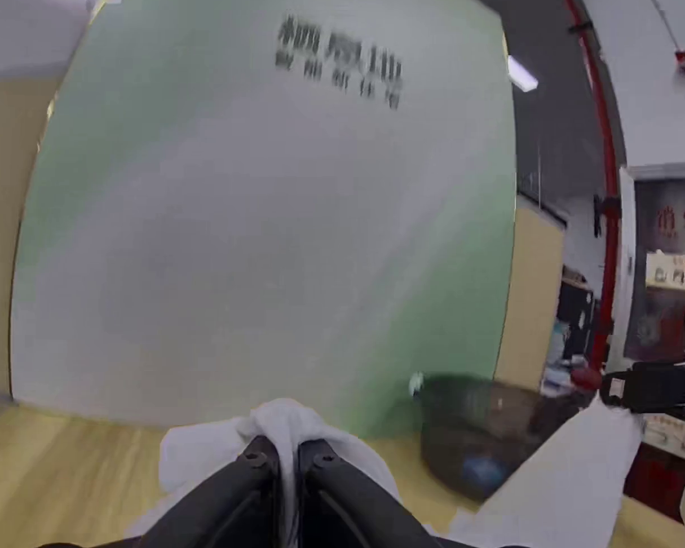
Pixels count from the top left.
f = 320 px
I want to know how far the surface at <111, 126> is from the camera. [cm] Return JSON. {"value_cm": 45.1}
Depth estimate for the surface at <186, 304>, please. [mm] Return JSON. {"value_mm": 503}
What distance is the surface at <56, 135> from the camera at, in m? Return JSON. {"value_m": 0.408}
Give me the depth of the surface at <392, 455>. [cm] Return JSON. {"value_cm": 61.4}
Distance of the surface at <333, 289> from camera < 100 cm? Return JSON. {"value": true}
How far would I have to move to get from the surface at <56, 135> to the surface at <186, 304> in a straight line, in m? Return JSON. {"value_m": 0.439}
